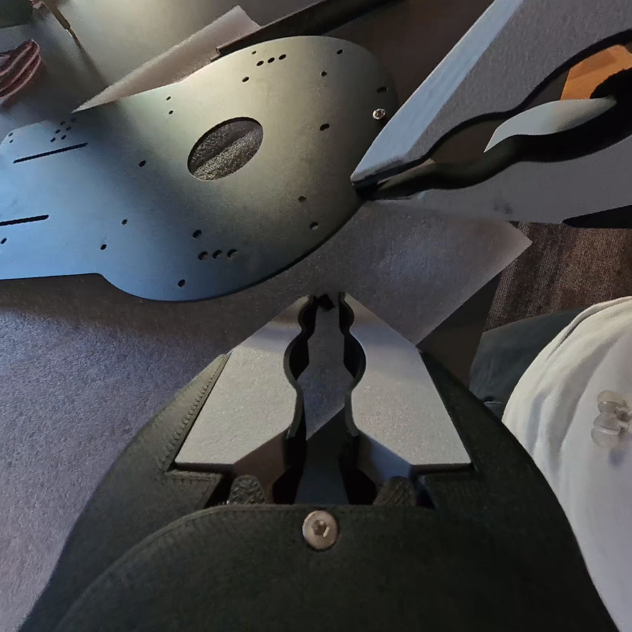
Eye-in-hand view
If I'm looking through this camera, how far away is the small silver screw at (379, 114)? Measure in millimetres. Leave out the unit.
121
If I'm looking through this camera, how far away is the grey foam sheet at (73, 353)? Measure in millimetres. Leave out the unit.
166
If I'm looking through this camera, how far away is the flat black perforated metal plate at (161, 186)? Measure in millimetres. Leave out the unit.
149
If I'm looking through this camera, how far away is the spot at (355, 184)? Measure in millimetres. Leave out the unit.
107
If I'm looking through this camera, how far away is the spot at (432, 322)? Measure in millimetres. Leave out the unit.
146
